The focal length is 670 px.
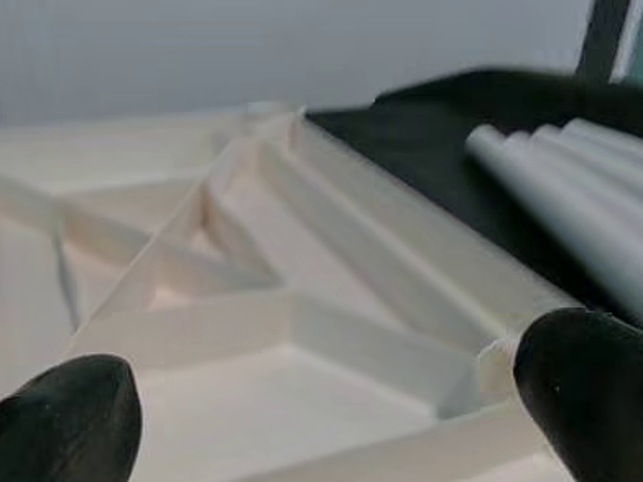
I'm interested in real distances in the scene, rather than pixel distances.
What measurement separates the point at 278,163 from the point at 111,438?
40.0 centimetres

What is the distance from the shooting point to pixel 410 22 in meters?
0.858

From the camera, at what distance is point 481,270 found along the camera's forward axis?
0.318m

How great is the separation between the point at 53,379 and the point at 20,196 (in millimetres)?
344

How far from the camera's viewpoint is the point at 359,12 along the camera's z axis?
2.702 feet

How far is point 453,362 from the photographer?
0.822 ft

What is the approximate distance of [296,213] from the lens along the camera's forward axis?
1.405ft

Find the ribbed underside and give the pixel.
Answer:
(237, 385)

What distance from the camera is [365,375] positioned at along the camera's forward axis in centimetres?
27.0

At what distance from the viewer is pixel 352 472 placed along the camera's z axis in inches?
7.19

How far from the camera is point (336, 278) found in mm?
352

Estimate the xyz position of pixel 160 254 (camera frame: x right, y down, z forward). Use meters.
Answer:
(-0.083, 0.007, 0.342)

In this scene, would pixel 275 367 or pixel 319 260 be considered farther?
pixel 319 260

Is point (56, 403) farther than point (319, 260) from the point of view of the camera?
No

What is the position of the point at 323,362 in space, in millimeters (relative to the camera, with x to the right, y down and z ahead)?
(1, 52, 279)

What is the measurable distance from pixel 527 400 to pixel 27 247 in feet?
1.014

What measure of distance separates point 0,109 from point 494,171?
1.656 ft

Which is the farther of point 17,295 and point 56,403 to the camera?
point 17,295
